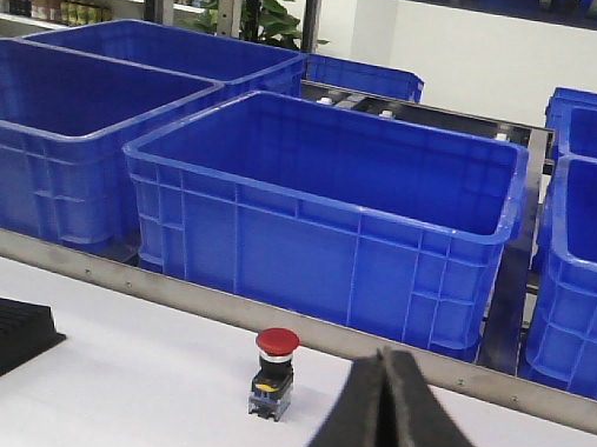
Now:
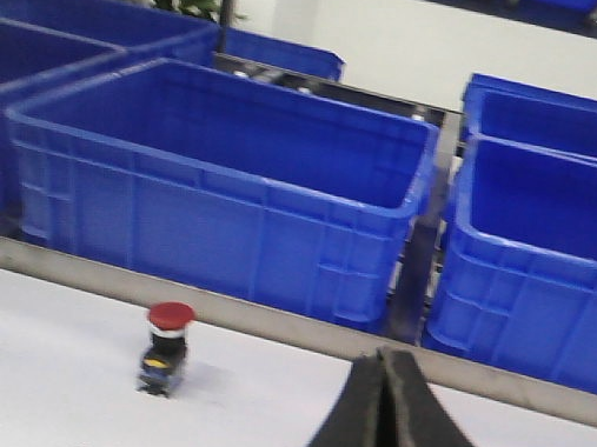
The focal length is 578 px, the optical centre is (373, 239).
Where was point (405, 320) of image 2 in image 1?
[501, 348]
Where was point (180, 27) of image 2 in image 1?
[270, 58]
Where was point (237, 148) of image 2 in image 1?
[328, 175]
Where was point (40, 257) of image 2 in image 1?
[156, 282]
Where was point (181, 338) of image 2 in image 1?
[288, 363]
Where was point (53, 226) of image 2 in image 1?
[167, 254]
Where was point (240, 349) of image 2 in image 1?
[338, 374]
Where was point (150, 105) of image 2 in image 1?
[248, 136]
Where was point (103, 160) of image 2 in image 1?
[212, 193]
